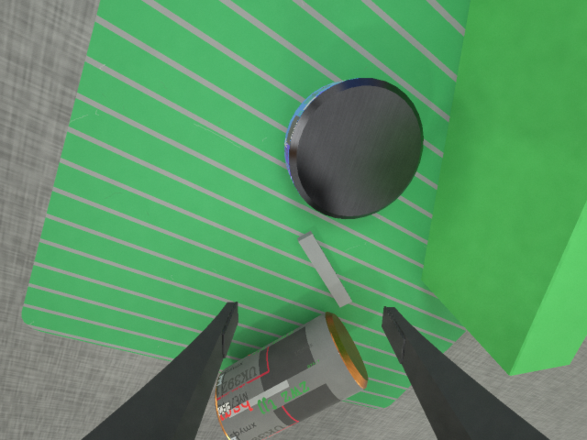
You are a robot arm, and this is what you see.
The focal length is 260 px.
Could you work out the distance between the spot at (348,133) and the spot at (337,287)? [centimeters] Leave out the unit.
13.9
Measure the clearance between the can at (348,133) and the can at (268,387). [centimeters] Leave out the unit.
9.5
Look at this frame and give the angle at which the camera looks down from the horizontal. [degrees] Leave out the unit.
64
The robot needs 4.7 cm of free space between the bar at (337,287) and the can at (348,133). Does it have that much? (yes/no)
no
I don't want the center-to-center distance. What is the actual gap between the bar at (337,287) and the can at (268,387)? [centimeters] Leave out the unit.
0.8
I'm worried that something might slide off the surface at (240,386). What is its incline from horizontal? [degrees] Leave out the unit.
73
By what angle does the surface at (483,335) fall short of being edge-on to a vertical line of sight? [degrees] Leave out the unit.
0
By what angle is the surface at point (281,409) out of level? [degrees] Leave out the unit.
22
